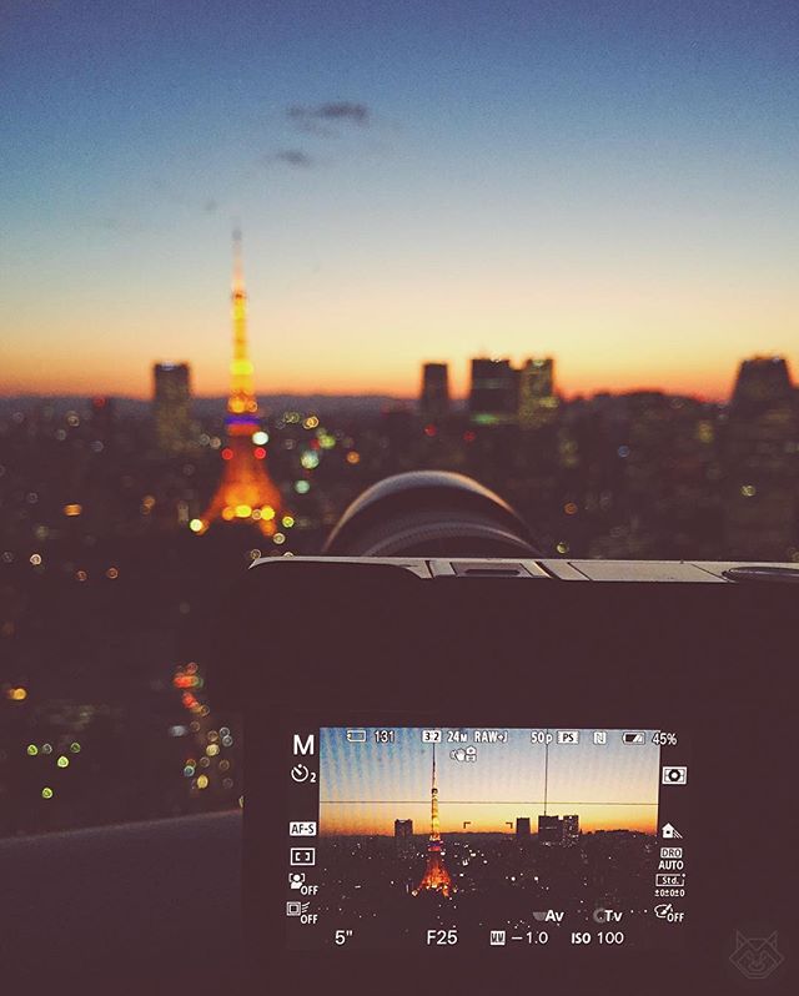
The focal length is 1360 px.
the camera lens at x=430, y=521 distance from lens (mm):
307
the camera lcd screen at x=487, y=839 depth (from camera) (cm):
25
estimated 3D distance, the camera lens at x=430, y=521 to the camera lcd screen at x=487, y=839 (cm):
8
